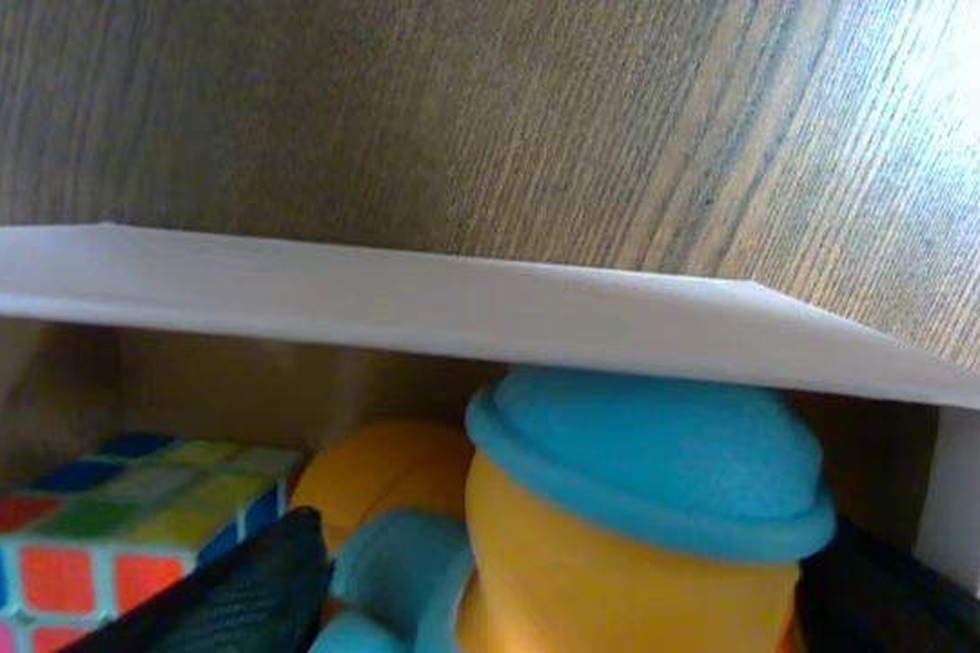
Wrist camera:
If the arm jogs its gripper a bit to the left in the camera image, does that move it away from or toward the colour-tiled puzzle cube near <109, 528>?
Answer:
Toward
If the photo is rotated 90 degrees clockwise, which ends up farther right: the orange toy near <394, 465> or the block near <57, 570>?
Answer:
The orange toy
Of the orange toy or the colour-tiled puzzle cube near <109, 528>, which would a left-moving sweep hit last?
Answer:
The colour-tiled puzzle cube
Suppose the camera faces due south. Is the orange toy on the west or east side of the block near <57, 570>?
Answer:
West
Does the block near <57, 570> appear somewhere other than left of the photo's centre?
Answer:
No
